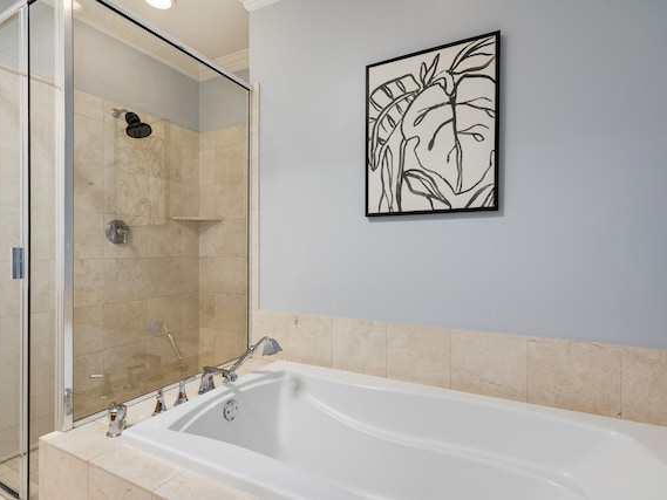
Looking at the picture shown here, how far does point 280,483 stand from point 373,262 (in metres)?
1.06

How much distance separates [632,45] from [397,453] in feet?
5.64

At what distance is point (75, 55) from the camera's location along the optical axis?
54.5 inches

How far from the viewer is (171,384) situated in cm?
177

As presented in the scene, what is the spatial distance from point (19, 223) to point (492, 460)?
79.4 inches

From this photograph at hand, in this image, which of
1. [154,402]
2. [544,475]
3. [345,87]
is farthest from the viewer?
[345,87]

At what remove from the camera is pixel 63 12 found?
134 centimetres

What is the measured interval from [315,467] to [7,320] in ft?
4.70

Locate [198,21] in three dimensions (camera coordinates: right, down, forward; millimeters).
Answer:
(-838, -1419, 2340)

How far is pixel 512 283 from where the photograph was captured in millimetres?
1518

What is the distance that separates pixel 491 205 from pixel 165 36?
164 centimetres

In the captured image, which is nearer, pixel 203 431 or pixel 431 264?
pixel 203 431

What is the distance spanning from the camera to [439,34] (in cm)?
164

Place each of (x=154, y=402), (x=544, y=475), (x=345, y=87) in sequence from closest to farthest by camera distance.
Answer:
(x=544, y=475) → (x=154, y=402) → (x=345, y=87)

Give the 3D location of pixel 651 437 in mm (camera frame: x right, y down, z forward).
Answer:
(1002, 592, 1206)

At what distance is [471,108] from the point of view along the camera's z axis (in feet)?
5.08

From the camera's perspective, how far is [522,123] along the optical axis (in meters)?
1.49

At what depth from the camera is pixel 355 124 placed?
1830mm

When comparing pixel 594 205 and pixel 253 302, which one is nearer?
pixel 594 205

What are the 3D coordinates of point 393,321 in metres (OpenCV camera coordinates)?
(0.28, 0.33, 1.76)

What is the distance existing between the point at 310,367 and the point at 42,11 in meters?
1.86

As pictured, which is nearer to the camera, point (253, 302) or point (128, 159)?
point (128, 159)

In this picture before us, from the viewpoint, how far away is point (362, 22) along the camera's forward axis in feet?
5.97
